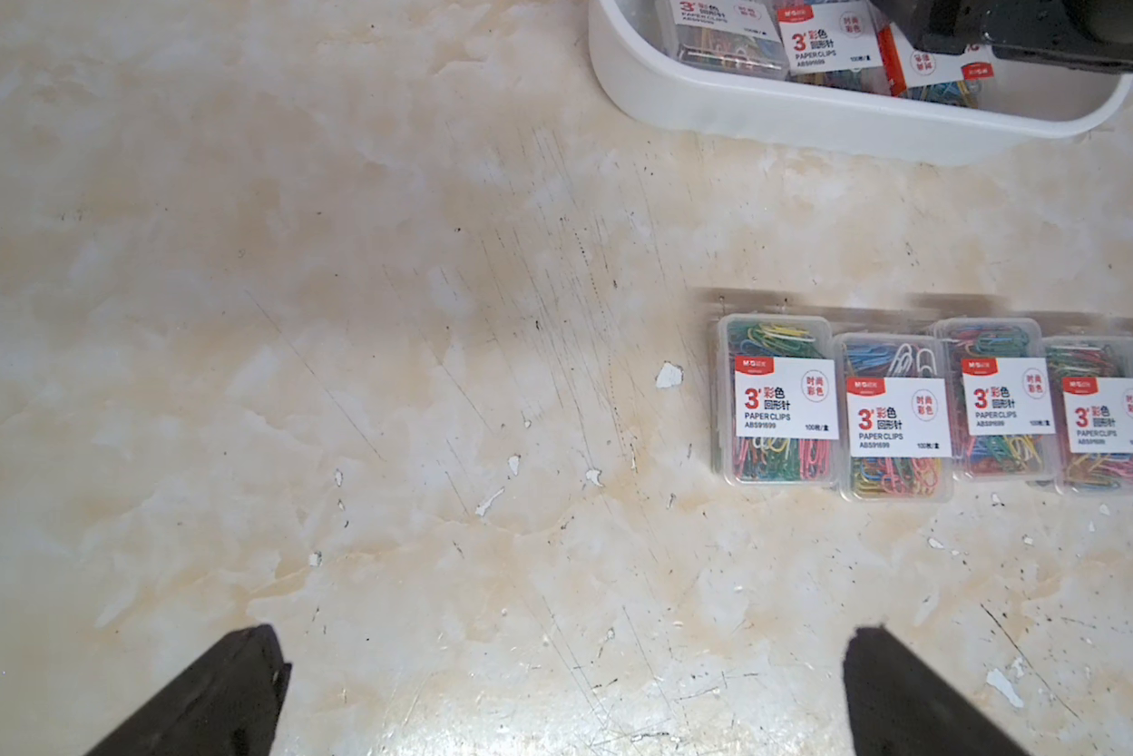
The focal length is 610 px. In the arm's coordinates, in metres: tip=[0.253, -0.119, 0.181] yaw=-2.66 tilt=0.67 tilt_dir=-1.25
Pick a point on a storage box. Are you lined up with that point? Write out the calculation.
Storage box: at (802, 115)
Going straight down, the gripper lands at: (496, 534)
Error right in the picture ≈ 0.126 m
Error up in the picture ≈ 0.164 m
Picture right, in the arm's axes = (cos(yaw), sin(yaw)) = (cos(-2.66), sin(-2.66)) = (-0.886, -0.463)
Picture up, in the arm's axes = (-sin(yaw), cos(yaw)) = (0.463, -0.886)
Move = error right × picture right + error up × picture up = 0.126 × (-0.886, -0.463) + 0.164 × (0.463, -0.886) = (-0.036, -0.204) m
Target = tip + move = (0.253, -0.119) + (-0.036, -0.204) = (0.217, -0.323) m
Distance to move = √((-0.036)² + (-0.204)²) = 0.207 m
Lined up (within 0.02 m)? 0.207 ≥ 0.02, so no
